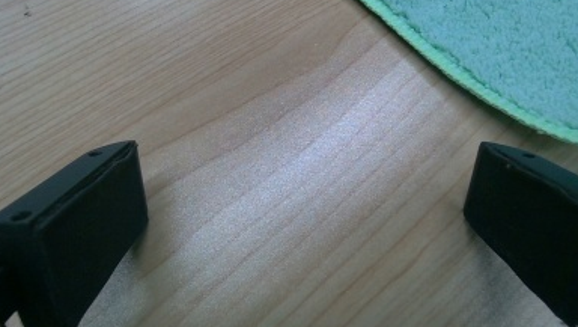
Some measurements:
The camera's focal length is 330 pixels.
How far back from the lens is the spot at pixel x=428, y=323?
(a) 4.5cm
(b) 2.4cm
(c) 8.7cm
(c) 8.7cm

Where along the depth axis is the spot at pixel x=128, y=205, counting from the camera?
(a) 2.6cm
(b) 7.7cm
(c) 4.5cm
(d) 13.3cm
(b) 7.7cm

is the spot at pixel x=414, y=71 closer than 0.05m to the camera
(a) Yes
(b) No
(b) No

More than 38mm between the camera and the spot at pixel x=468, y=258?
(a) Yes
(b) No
(a) Yes

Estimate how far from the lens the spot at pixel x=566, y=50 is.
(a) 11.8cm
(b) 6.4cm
(a) 11.8cm

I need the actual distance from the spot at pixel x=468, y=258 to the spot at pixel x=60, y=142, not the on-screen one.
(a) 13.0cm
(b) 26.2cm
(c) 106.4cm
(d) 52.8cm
(a) 13.0cm

